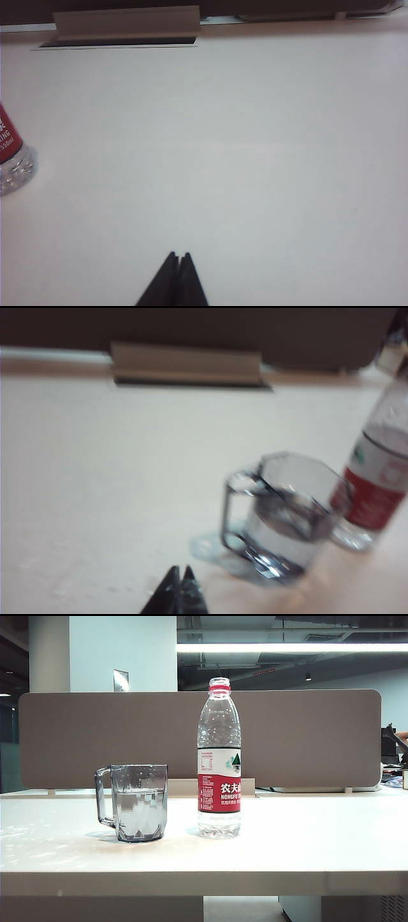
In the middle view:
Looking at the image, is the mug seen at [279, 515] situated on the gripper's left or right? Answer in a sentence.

The side of the gripper that the mug seen at [279, 515] is on is the right.

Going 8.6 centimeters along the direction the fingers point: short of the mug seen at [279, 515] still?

Yes.

